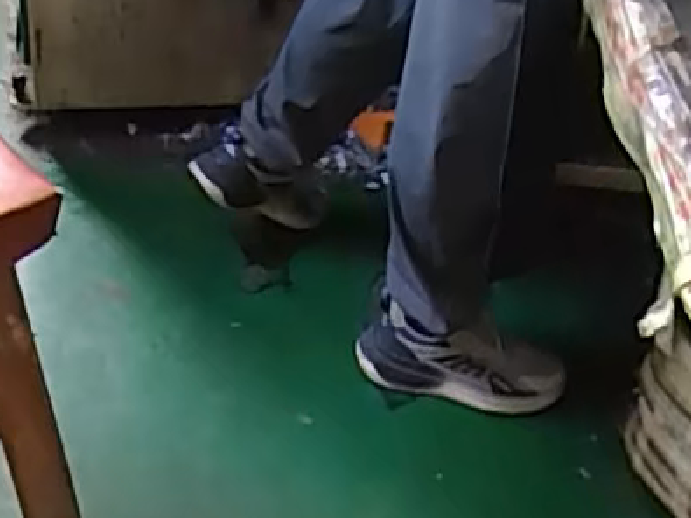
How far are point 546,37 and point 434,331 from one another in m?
0.480

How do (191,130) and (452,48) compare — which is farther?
(191,130)

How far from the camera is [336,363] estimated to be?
1.457 metres

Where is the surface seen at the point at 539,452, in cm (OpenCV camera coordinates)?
(25.4, 25.2, 139.3)

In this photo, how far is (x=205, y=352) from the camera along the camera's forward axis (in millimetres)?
1425

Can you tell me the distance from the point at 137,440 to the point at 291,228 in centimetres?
48.1

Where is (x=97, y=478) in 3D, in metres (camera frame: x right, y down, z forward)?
(-0.303, 0.265, 1.238)

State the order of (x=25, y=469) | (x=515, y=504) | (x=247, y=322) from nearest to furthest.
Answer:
(x=25, y=469) → (x=515, y=504) → (x=247, y=322)

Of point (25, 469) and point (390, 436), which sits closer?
point (25, 469)

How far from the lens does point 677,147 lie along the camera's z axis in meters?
0.698

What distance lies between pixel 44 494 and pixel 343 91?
2.299 feet

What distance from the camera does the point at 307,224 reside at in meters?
1.642

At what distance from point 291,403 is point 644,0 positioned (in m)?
0.738

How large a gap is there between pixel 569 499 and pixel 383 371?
0.285 metres

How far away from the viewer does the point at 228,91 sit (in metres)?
1.833

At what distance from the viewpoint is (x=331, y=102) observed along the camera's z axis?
1.444 m

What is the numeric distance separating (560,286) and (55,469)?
1043mm

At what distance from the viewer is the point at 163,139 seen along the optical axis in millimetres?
1882

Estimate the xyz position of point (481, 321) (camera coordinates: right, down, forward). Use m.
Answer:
(0.195, 0.087, 1.493)

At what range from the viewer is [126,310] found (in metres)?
1.449

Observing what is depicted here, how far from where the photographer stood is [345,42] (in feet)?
4.450

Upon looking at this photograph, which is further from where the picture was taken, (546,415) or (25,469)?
(546,415)

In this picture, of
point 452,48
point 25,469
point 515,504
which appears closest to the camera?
point 25,469
